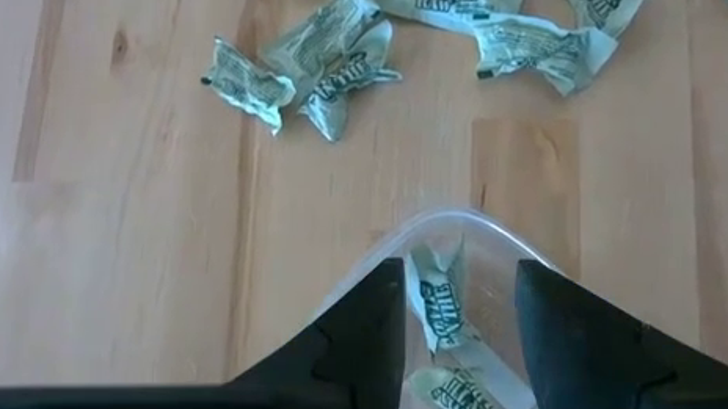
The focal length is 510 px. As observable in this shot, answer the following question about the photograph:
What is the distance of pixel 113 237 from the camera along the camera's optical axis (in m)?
0.24

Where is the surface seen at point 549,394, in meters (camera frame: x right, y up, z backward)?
(0.032, -0.032, -0.084)

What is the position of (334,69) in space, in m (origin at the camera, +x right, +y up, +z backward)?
(-0.012, 0.058, -0.218)

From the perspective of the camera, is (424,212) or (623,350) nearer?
(623,350)

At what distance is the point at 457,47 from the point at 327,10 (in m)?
0.06

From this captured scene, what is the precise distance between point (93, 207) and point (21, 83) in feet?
0.26

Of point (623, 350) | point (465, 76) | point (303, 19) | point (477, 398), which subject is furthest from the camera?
point (303, 19)

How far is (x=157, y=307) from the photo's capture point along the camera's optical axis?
0.23m

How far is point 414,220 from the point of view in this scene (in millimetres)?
209

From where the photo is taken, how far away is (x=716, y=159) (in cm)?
18.3

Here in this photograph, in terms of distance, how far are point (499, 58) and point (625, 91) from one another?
0.173ft

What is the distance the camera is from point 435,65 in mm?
216

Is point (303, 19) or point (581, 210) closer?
point (581, 210)

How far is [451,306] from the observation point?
190mm

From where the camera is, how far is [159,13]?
253 mm

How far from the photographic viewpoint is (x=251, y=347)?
0.22 metres

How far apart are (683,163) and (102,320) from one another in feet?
0.83

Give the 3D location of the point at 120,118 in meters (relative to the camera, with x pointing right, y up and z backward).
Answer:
(-0.114, 0.041, -0.249)

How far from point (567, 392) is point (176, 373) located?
0.620 ft

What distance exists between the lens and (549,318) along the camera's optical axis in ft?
0.27

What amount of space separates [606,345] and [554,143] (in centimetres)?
14.8

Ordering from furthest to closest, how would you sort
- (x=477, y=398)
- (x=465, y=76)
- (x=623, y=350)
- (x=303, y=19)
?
(x=303, y=19), (x=465, y=76), (x=477, y=398), (x=623, y=350)
